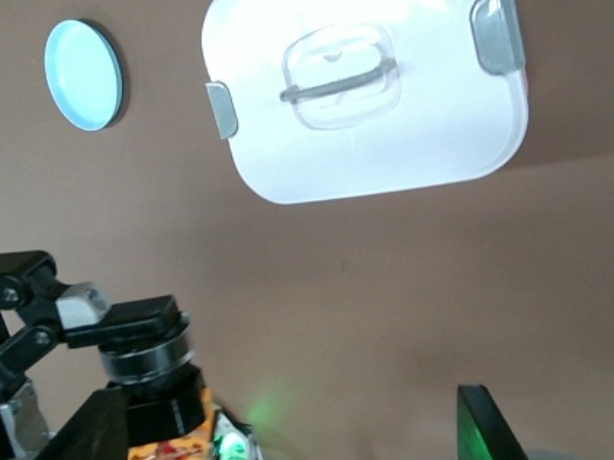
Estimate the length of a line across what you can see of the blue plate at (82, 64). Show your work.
Actual size ≈ 18.6 cm
Edges: (78, 21), (89, 129)
Size in the image = √((89 − 78)² + (129 − 21)²) = 109 px
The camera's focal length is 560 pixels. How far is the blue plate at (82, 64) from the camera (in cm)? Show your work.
Distance from the camera = focal length × actual size ÷ size in the image = 560 × 18.6 ÷ 109 = 95.6 cm
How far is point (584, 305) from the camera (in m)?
0.648
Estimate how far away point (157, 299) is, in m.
0.218
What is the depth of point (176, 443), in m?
0.215
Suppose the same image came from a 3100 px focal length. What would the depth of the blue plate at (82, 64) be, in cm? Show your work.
Distance from the camera = focal length × actual size ÷ size in the image = 3100 × 18.6 ÷ 109 = 529.0 cm
